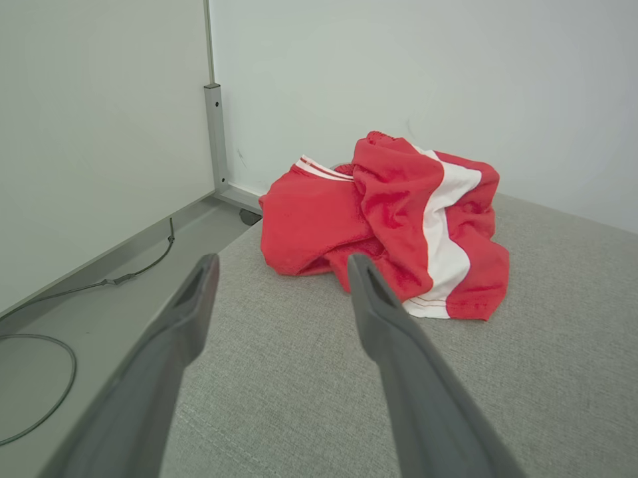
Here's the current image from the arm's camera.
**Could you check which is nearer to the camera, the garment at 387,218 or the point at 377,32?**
The garment at 387,218 is nearer.

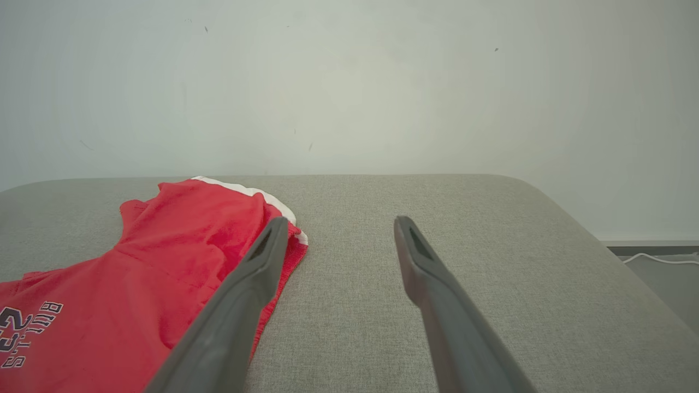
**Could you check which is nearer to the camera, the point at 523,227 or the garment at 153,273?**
The garment at 153,273 is nearer.

